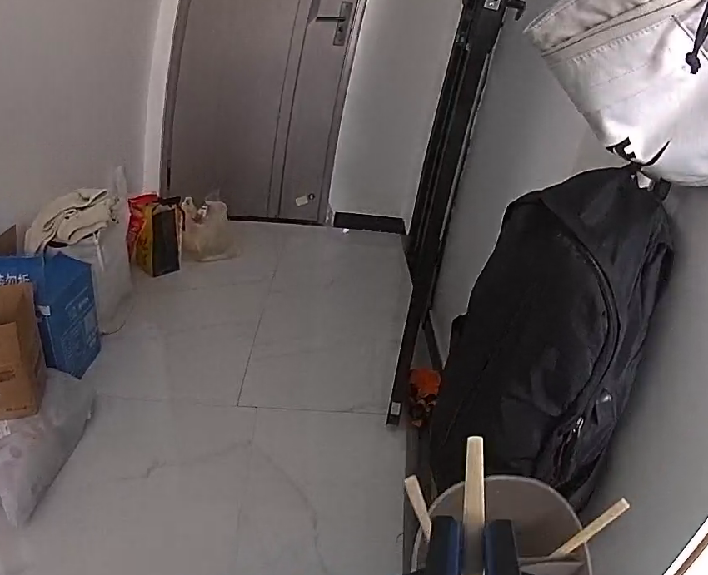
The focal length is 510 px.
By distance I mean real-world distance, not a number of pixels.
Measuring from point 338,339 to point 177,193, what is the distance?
1403 mm

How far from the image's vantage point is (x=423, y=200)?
7.129 feet

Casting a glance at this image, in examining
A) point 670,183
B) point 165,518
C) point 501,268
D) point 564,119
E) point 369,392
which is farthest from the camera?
point 369,392

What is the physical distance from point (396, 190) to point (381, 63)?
0.62 metres

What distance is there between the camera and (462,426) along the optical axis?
0.58 m

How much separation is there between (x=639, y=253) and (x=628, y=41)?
0.688 feet

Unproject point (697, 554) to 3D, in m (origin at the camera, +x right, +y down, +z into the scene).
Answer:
(0.323, 0.244, 0.356)

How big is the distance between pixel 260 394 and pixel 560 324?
0.95m

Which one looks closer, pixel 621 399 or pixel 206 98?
pixel 621 399

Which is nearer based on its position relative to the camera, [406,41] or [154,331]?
[154,331]

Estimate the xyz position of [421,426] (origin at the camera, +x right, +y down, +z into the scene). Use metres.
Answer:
(0.155, 0.320, 1.147)

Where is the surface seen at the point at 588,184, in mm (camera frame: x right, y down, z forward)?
(235, -117, 490)

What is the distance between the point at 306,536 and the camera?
0.87 meters

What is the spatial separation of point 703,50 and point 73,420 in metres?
1.22

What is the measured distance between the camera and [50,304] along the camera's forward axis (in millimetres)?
1058

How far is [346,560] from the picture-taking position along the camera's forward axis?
2.710 ft

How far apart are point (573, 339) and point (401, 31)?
6.762ft

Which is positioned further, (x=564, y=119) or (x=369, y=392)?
(x=369, y=392)

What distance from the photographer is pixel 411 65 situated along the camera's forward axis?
2.15 metres

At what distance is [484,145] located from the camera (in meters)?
1.24

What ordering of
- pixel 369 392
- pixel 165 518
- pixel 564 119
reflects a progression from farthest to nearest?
pixel 369 392 > pixel 165 518 > pixel 564 119

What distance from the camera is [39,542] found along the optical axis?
769 millimetres

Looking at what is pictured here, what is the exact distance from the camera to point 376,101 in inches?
88.35
